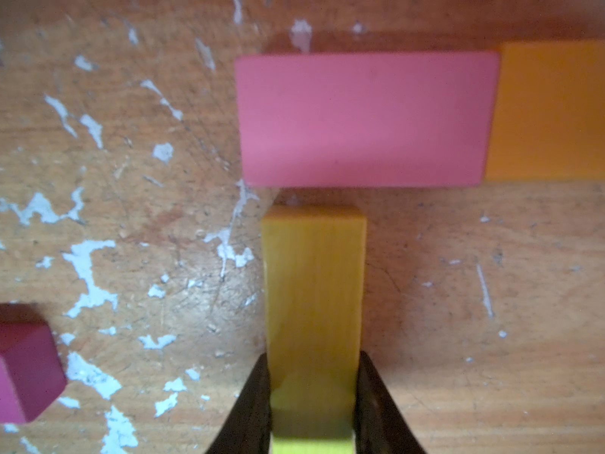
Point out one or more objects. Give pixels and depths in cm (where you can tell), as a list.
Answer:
- pink block (365, 117)
- orange block (583, 110): 5.9 cm

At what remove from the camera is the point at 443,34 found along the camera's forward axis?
2.77 inches

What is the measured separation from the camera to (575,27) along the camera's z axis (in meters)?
0.07

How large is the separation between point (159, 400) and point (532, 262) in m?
0.15

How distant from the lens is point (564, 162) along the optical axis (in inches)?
2.46

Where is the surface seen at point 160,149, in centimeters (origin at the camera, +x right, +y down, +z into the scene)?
(-4.5, -2.3, 8.4)

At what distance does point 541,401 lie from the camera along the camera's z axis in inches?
3.94

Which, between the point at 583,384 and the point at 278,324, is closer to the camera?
the point at 278,324

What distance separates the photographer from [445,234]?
85 millimetres

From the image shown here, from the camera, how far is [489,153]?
0.06m

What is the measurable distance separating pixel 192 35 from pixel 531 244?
0.409 ft

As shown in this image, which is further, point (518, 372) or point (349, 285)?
point (518, 372)

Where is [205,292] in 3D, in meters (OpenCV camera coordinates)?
(-0.035, 0.022, 0.096)

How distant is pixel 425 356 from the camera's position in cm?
9.8

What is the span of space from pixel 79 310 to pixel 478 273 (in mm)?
149

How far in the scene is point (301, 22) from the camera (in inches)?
2.80

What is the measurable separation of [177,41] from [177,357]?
0.10 metres
